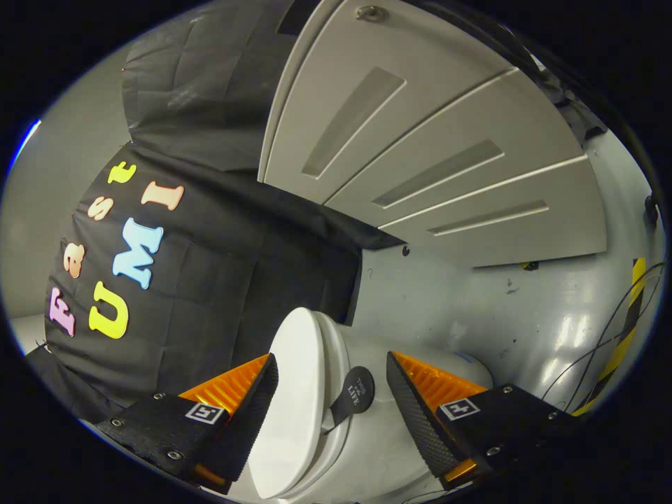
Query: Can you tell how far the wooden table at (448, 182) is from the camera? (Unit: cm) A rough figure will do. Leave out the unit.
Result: No wooden table in this image
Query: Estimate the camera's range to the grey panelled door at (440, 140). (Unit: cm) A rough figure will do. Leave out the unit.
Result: 19
